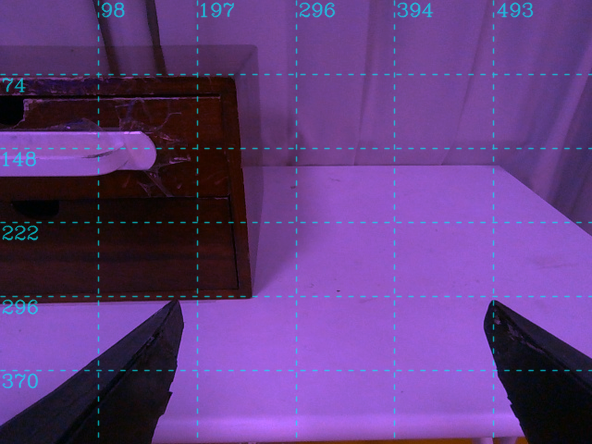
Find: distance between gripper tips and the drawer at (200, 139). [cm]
21.7 cm

